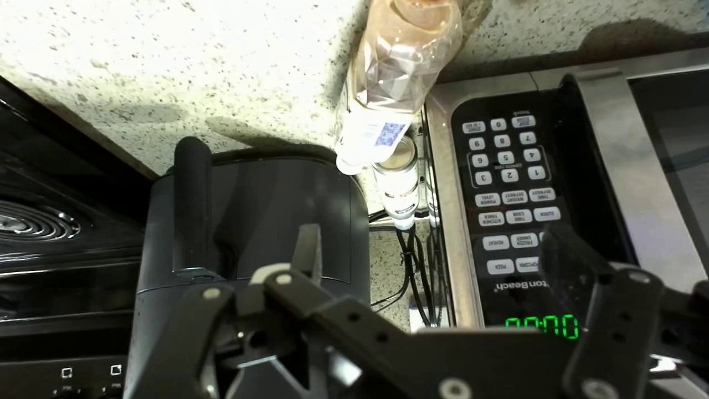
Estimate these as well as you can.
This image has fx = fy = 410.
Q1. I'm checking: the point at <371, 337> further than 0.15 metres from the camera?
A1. Nope

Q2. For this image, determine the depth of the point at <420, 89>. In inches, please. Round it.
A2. 12 inches

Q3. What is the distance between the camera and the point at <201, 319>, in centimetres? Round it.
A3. 10 centimetres

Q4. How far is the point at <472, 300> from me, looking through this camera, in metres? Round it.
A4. 0.27 metres

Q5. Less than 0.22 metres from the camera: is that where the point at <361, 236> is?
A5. Nope

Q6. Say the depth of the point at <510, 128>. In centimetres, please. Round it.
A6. 31 centimetres

